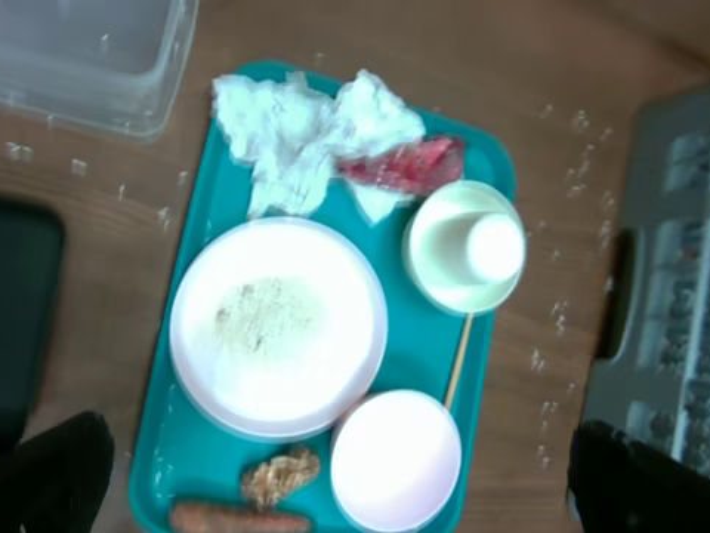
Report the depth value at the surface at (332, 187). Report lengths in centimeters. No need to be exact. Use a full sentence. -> The estimated depth of the surface at (332, 187) from the camera is 45 centimeters.
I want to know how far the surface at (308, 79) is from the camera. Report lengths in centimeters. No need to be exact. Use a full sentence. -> The camera is separated from the surface at (308, 79) by 44 centimeters.
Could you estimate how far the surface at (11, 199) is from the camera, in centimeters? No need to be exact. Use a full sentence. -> The camera is separated from the surface at (11, 199) by 37 centimeters.
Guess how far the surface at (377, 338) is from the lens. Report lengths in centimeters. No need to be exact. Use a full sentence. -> The range from the camera to the surface at (377, 338) is 44 centimeters.
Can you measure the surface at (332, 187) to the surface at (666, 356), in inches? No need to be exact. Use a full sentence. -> The segment joining the surface at (332, 187) and the surface at (666, 356) has a length of 14 inches.
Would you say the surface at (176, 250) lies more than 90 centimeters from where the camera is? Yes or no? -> No.
